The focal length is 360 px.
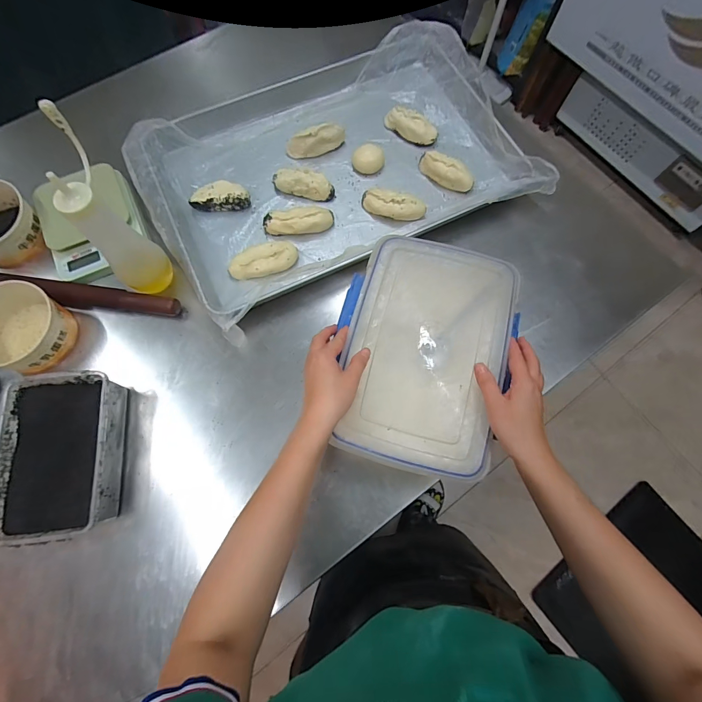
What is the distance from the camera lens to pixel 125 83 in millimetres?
801

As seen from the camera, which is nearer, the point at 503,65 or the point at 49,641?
the point at 49,641

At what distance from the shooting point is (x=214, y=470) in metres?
0.526

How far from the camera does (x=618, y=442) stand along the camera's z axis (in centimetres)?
140.6

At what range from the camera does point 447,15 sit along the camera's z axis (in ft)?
6.807

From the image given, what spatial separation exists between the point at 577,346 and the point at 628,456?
1.150m

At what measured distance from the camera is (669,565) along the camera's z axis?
129.3 cm

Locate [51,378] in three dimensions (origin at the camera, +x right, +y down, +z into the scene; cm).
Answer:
(-41.9, 3.8, 50.9)

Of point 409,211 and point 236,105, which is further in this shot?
point 236,105

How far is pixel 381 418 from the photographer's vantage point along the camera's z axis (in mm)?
444

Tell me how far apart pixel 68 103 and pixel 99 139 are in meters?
0.074

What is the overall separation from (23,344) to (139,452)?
10.62 inches

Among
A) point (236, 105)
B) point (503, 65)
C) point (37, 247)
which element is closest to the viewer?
point (37, 247)

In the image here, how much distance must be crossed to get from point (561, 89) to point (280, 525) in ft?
7.573

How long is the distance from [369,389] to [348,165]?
1.548 feet

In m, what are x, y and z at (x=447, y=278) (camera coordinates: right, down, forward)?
(0.132, -0.099, 0.499)

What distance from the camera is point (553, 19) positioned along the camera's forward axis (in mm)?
1594

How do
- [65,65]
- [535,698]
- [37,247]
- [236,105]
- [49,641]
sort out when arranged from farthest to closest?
[65,65] → [236,105] → [37,247] → [49,641] → [535,698]

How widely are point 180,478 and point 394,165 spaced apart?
651 millimetres

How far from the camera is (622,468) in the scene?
1.388m

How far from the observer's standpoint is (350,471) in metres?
0.531

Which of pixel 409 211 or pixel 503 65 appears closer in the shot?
pixel 409 211

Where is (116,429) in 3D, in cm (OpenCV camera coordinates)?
(-33.1, 11.1, 51.2)
